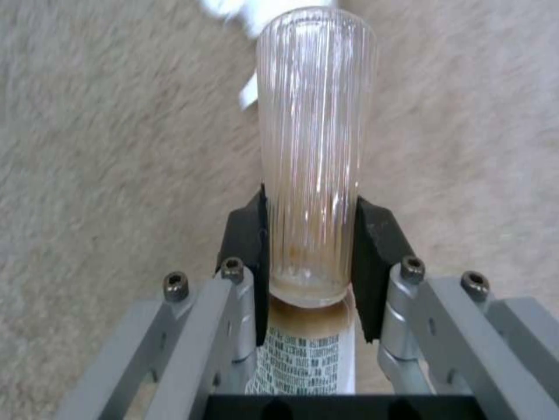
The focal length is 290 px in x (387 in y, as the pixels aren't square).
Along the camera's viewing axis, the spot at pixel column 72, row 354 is 12.2 cm out.
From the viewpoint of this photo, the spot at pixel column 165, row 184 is 13.7 cm away.
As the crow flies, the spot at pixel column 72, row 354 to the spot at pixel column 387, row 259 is 13.4 cm.
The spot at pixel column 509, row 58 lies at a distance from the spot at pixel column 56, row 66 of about 26.7 cm.
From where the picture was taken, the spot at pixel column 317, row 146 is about 10.7 cm away.
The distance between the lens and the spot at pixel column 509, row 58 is 19.0 cm.
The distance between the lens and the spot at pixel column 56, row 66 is 13.1 cm.
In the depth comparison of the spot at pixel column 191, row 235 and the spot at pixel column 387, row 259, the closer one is the spot at pixel column 387, row 259.
